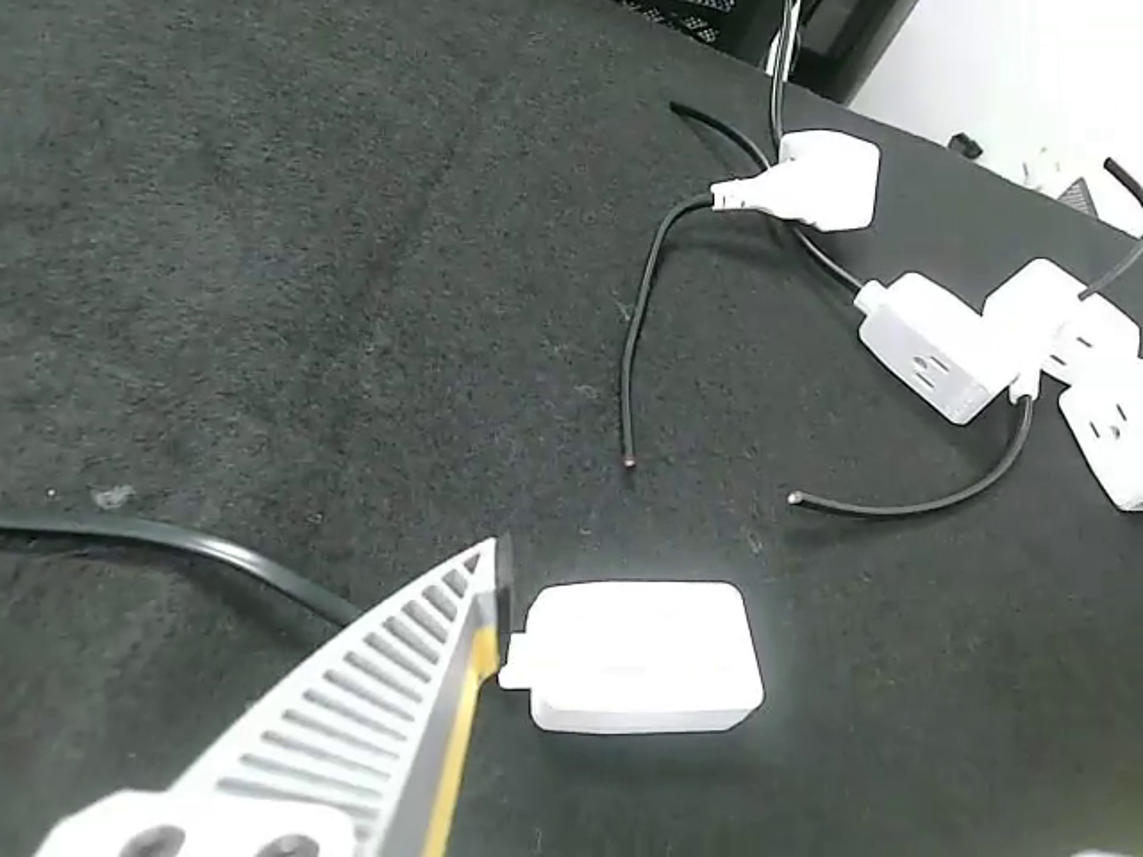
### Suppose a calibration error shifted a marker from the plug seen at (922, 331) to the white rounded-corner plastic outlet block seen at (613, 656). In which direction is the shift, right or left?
left

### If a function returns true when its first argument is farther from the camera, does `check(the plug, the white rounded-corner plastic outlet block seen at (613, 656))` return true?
yes

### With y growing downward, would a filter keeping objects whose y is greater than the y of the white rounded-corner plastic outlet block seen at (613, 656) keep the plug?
no

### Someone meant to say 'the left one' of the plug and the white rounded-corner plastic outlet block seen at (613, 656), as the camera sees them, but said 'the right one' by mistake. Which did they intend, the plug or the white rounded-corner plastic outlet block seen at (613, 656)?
the white rounded-corner plastic outlet block

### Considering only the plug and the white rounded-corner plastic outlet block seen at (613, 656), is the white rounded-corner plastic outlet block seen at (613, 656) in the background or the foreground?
the foreground

